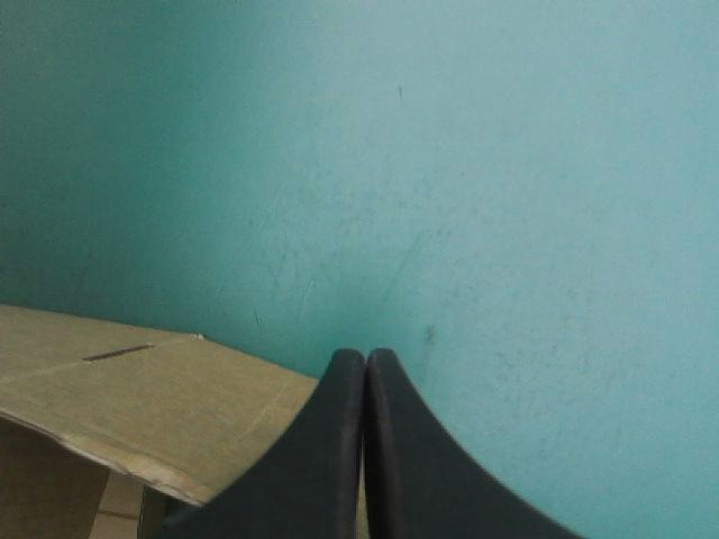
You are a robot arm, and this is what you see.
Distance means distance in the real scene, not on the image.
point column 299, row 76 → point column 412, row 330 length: 6 inches
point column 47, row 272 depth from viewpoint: 12 inches
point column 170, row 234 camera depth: 12 inches
